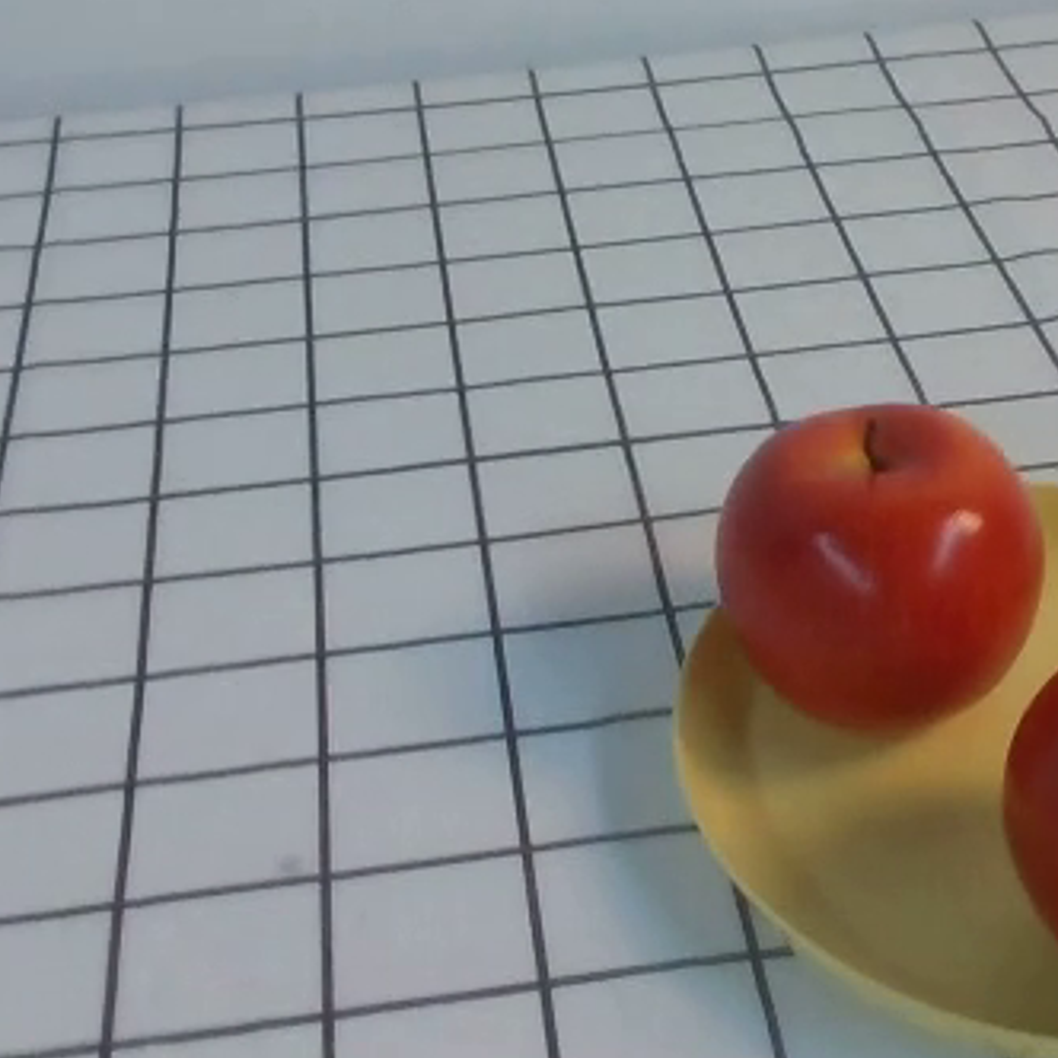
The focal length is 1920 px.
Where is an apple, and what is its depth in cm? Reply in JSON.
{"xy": [877, 530], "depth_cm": 43.7}
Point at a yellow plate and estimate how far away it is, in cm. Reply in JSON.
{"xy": [862, 842], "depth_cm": 44.8}
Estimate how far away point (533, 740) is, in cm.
48.2
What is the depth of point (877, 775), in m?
0.46
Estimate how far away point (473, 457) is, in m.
0.58
